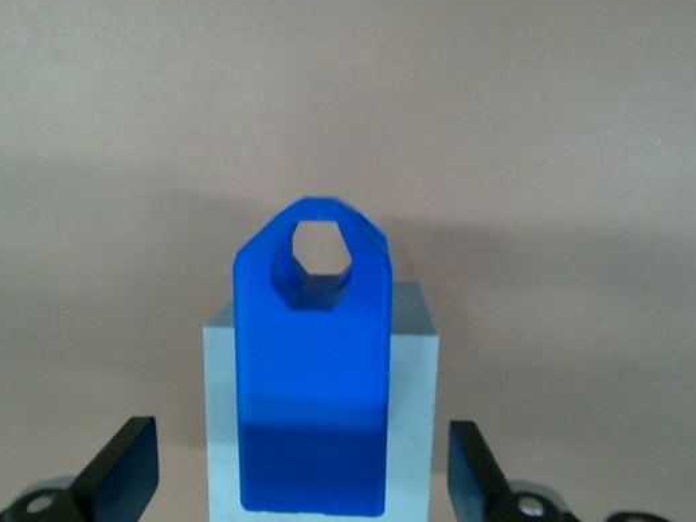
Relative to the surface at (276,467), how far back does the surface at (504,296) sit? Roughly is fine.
10 cm

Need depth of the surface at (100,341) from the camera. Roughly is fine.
28 cm

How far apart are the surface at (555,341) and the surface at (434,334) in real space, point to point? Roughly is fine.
11 cm

